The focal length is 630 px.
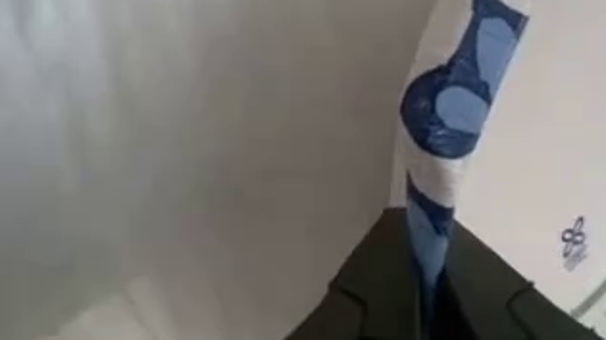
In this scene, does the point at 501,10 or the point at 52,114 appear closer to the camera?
the point at 501,10

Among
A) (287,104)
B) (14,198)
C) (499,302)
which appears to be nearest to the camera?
(499,302)

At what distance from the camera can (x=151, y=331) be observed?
138 millimetres

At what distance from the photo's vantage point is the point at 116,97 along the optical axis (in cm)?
12.8

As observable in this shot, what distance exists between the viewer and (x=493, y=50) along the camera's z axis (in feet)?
0.269

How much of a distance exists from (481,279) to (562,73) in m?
0.122

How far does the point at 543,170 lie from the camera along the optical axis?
0.180 metres

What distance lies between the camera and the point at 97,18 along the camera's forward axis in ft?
0.406

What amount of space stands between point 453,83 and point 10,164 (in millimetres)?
82

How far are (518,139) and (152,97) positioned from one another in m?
0.103

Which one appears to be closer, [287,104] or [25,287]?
[25,287]

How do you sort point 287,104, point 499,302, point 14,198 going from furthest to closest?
point 287,104
point 14,198
point 499,302

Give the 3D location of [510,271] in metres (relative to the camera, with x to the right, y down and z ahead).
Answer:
(0.027, 0.013, 0.078)

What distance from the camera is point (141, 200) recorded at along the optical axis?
0.134 metres

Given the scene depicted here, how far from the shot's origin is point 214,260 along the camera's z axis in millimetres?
147

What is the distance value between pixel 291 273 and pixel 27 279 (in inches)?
2.55

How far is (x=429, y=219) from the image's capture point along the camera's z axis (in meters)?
0.083

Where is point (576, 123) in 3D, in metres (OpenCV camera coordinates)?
(0.084, -0.014, 0.183)

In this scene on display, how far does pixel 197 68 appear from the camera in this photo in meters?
0.139

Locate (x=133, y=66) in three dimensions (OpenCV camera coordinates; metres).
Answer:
(-0.035, -0.022, 0.130)

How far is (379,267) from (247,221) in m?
0.076

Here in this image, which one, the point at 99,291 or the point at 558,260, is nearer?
the point at 99,291

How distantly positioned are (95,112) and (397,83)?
9.2 centimetres
